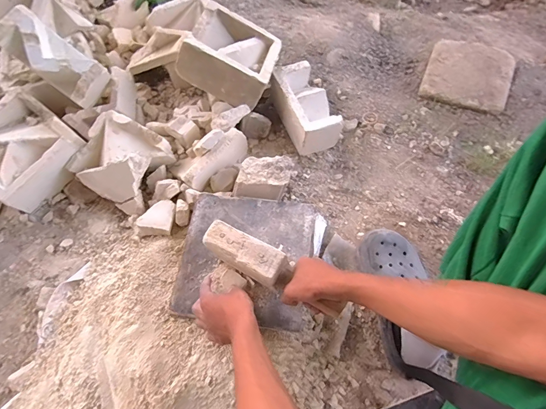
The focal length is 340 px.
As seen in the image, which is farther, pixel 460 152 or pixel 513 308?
pixel 460 152

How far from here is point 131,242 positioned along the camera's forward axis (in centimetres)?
70.1

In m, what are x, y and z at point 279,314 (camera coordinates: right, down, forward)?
(0.011, 0.195, 0.606)

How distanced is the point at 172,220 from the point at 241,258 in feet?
0.762

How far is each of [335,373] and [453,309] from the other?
0.348m

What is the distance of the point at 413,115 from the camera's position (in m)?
0.858

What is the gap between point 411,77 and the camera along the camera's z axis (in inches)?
35.77

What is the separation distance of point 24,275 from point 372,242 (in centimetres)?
71.1

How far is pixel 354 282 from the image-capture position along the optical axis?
17.73 inches

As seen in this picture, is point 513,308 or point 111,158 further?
point 111,158

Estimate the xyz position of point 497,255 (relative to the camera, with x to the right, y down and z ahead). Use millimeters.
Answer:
(266, 60, 403)

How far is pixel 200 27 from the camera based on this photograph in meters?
0.779

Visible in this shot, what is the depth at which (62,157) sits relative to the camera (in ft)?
2.374

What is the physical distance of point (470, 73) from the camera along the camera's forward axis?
853mm

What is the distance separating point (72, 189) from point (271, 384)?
0.653 metres

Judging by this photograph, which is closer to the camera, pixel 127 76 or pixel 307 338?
pixel 307 338

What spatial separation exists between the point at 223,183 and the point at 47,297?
1.345 feet

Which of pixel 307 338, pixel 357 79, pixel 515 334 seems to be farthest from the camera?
pixel 357 79

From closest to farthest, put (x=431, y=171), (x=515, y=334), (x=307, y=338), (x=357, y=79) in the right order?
(x=515, y=334), (x=307, y=338), (x=431, y=171), (x=357, y=79)

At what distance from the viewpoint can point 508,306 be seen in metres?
0.326

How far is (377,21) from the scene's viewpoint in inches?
40.82

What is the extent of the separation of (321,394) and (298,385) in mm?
52

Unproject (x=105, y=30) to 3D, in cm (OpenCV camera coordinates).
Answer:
(-47.6, -49.3, 96.6)
